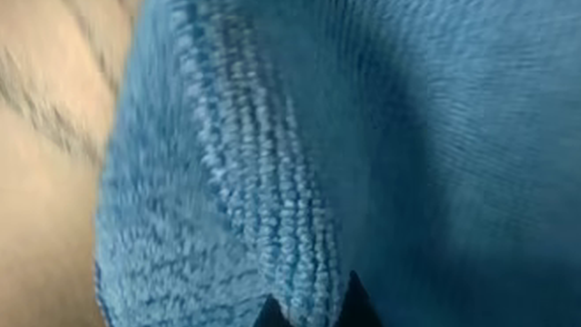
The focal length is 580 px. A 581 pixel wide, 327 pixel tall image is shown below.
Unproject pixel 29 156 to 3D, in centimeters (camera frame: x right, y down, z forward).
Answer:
(-5.8, -0.2, 12.9)

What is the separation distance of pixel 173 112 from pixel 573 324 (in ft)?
0.312

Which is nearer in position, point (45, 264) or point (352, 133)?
point (352, 133)

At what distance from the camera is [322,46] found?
0.113 metres

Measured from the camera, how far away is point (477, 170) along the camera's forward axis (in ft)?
0.381

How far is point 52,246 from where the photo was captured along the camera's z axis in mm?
134

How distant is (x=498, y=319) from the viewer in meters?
0.124

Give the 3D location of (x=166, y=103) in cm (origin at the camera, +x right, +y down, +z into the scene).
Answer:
(-2.5, -1.3, 11.9)

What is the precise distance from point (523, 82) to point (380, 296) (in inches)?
2.05

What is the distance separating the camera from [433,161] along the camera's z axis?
0.382 feet

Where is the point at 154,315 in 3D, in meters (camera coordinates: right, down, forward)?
(-0.030, 0.033, 0.130)

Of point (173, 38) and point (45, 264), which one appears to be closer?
point (173, 38)

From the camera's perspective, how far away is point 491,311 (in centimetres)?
12.4

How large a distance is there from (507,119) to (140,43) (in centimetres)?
7.7

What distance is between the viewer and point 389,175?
0.384 feet

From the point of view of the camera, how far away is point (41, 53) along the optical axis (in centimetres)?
12.3

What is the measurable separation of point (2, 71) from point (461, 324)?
0.370 ft

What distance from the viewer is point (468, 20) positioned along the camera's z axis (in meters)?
0.109

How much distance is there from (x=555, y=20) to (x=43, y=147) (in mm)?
111
